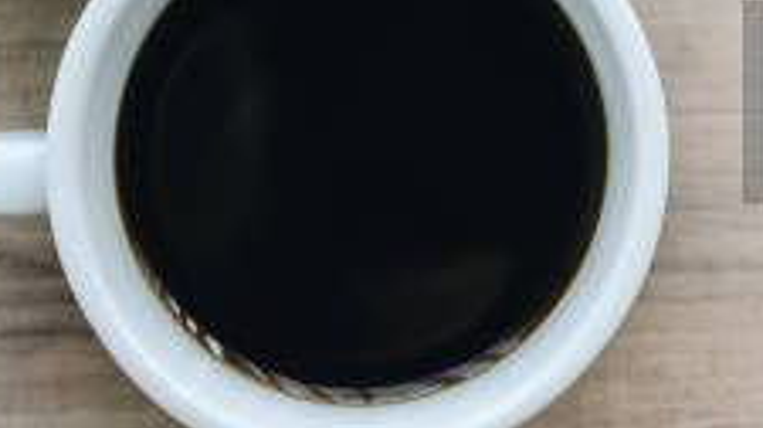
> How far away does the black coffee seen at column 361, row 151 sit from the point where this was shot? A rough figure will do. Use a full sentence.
The distance from the camera to the black coffee seen at column 361, row 151 is 46 centimeters.
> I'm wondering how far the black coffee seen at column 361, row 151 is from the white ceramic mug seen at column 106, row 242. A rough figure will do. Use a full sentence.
The distance of the white ceramic mug seen at column 106, row 242 from the black coffee seen at column 361, row 151 is about 5 centimeters.
